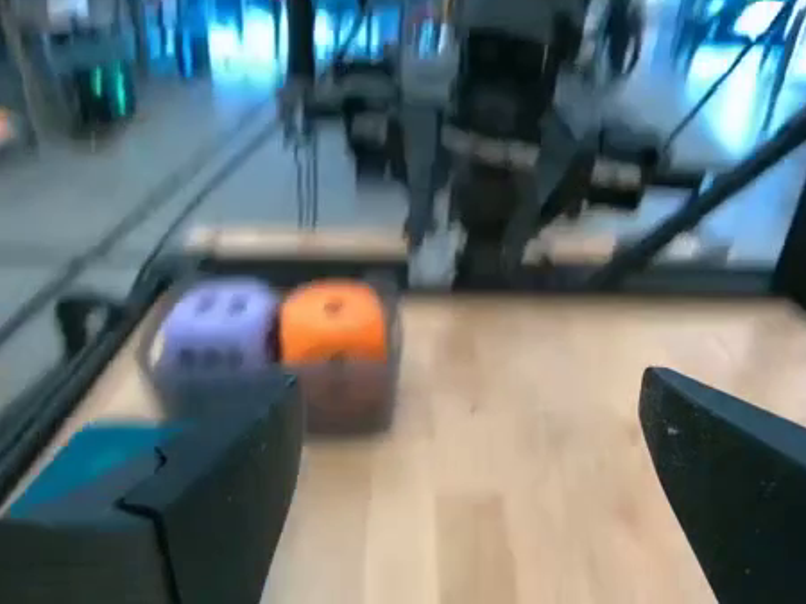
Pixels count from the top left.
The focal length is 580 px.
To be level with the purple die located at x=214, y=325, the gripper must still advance 31 cm.
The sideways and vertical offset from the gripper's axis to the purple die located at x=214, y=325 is 17 cm to the left and 12 cm down.
